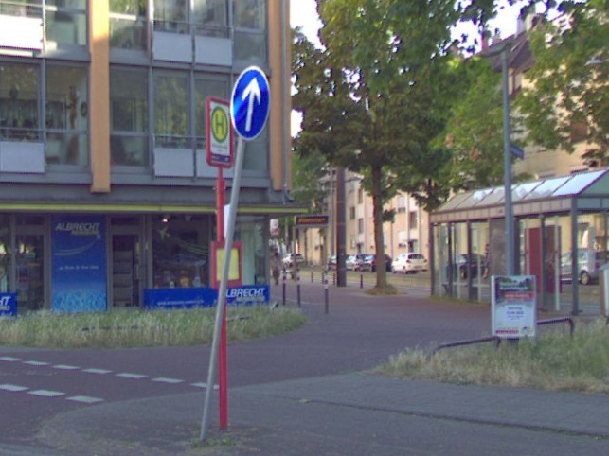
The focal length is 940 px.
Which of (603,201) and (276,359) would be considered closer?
(276,359)

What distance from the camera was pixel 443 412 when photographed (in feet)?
33.2

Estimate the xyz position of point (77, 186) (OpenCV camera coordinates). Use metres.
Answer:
(-5.26, -0.95, 21.42)

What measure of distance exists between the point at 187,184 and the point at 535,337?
10.7 metres

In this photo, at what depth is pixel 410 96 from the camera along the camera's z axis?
32028 millimetres

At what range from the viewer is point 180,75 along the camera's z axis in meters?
23.0

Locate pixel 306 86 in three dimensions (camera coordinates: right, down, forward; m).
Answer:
(-0.03, -4.68, 32.80)

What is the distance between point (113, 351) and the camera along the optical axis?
1634 cm

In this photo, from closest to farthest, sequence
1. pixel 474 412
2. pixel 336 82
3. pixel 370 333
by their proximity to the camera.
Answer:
pixel 474 412 → pixel 370 333 → pixel 336 82

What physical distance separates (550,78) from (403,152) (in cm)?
1477

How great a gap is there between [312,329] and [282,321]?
2.17 ft

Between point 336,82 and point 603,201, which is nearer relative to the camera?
point 603,201

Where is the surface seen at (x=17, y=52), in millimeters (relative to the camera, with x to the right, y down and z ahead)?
(-6403, -3855, 20472)

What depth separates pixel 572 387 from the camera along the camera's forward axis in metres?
12.0

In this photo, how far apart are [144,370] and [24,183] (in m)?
8.59

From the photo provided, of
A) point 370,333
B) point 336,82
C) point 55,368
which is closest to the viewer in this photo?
point 55,368

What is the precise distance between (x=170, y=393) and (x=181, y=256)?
1713 centimetres

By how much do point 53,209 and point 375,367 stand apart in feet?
31.9

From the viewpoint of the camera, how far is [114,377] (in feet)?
41.9

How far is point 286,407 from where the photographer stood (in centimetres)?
1048

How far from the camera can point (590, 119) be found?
52.7 m

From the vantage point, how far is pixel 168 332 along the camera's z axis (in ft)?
58.4
